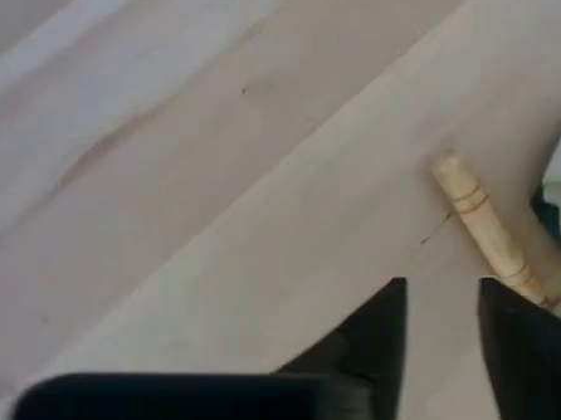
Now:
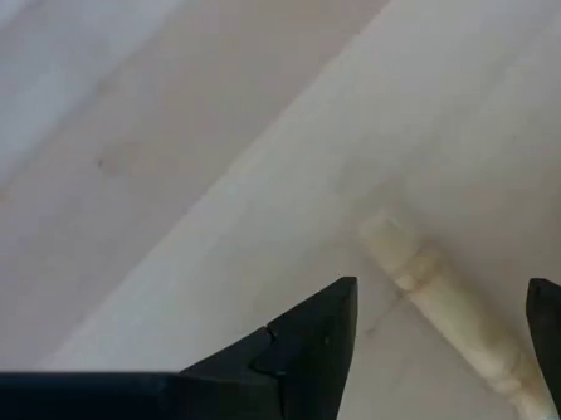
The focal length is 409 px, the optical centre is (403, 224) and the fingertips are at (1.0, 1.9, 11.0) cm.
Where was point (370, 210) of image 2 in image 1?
[439, 152]
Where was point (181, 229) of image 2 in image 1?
[304, 148]
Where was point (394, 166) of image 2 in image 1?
[459, 123]
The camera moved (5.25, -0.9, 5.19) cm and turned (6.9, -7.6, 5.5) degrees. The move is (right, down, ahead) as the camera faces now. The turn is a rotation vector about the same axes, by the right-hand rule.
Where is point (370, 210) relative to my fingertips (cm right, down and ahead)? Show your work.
In image 1: (439, 152)
Lens distortion: small
Without the rotation = (439, 152) rotated by (-6.9, 7.6, -5.5) degrees = (489, 195)
Disparity in x = 489 - 370 = 119 px
Pixels from centre = 489 - 403 = 86 px
Depth = (focal length * move right - pixels from centre * move ahead) / disparity = (409 * 5.25 - 86 * 5.19) / 119 = (2147.25 - 446.34) / 119 = 1700.91 / 119 = 14.3 cm
Right of the camera = (x - centre x) * depth / focal length = (370 - 403) * 14.3 / 409 = -1.2 cm
Down from the camera = (y - centre y) * depth / focal length = (210 - 224) * 14.3 / 409 = -0.5 cm
Offset = (right, down, depth) - fingertips = (-1.2, -0.5, 14.3) - (1.0, 1.9, 11.0) = (-2.2, -2.4, 3.3) cm
Between the fingers? no
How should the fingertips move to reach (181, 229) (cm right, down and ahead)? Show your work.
In image 1: (304, 148)
Lens distortion: small
Without the rotation = (304, 148) rotated by (-6.9, 7.6, -5.5) degrees = (357, 206)
Disparity in x = 357 - 181 = 176 px
Pixels from centre = 357 - 403 = -46 px
Depth = (focal length * move right - pixels from centre * move ahead) / disparity = (409 * 5.25 - (-46) * 5.19) / 176 = (2147.25 - (-238.74)) / 176 = 2385.99 / 176 = 13.6 cm
Right of the camera = (x - centre x) * depth / focal length = (181 - 403) * 13.6 / 409 = -7.4 cm
Down from the camera = (y - centre y) * depth / focal length = (229 - 224) * 13.6 / 409 = 0.2 cm
Offset = (right, down, depth) - fingertips = (-7.4, 0.2, 13.6) - (1.0, 1.9, 11.0) = (-8.4, -1.7, 2.6) cm
Between the fingers? no
